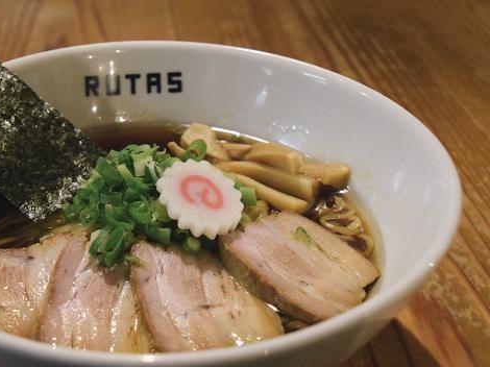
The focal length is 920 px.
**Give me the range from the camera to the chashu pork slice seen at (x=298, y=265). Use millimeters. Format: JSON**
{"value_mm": 310}

